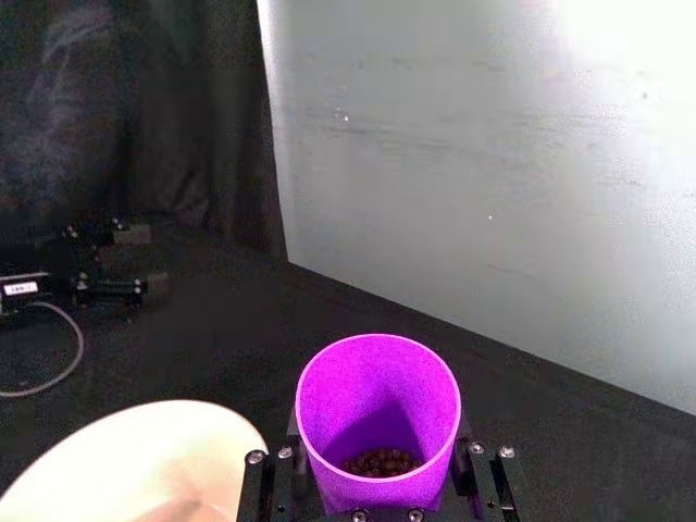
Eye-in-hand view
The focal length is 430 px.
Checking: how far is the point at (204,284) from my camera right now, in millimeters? Around 583 millimeters.
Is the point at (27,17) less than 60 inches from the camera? Yes.
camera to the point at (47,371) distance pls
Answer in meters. Around 0.428 meters.
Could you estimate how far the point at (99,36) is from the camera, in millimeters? Around 696 millimeters.
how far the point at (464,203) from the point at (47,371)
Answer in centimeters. Around 64.5 centimeters.
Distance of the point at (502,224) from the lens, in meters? Around 0.728 meters.
